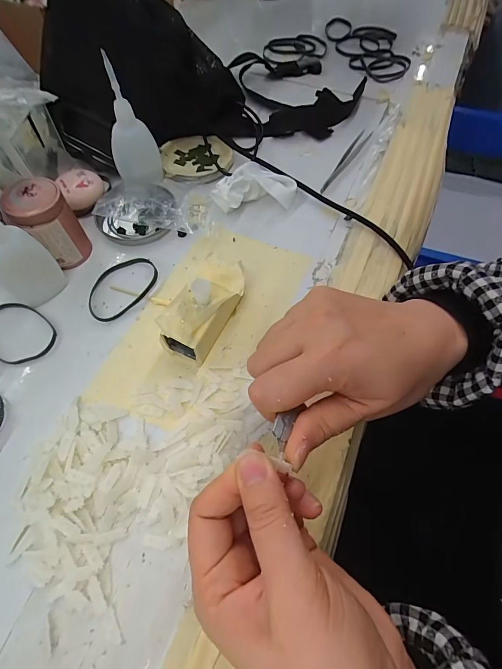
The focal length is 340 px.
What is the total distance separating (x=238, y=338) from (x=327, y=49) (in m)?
0.528

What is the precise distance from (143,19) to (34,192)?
0.699 feet

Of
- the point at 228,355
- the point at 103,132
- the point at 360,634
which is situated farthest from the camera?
the point at 103,132

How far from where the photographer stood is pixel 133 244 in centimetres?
33.0

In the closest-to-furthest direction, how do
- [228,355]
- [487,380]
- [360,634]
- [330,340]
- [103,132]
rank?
[360,634]
[330,340]
[487,380]
[228,355]
[103,132]

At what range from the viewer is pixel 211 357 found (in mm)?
273

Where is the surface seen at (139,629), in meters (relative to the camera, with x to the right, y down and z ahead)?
(-0.064, 0.167, 0.194)

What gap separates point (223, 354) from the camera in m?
0.275

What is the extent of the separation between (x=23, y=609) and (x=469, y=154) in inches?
32.61

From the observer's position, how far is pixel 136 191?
0.353m

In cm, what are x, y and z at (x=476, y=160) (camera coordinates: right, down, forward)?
(40.8, -31.6, 62.1)

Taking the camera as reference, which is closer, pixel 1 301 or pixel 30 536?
pixel 30 536

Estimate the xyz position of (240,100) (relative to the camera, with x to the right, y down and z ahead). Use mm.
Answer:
(-12, -274, 401)

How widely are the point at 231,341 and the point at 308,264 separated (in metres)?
0.106

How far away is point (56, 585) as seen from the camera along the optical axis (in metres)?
0.200

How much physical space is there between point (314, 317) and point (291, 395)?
44 millimetres

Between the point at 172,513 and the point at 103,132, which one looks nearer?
the point at 172,513

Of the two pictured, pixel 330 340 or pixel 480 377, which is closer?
pixel 330 340

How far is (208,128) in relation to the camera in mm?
388

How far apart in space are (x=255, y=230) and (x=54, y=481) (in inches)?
10.71

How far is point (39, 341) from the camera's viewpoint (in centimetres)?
27.9

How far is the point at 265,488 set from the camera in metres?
0.151

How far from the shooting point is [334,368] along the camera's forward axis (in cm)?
16.8
